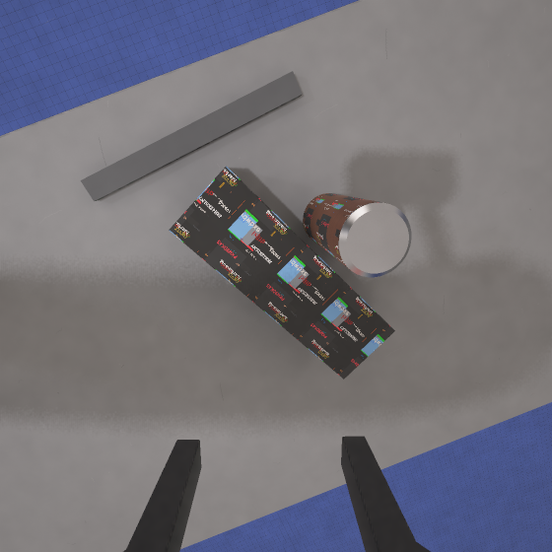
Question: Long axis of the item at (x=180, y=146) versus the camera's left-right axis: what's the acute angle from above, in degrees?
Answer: Around 26 degrees.

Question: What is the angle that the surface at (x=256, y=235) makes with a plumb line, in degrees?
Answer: Around 90 degrees.

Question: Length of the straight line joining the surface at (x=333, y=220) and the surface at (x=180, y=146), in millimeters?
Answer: Around 164 millimeters.

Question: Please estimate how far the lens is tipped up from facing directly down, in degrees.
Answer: Around 18 degrees.

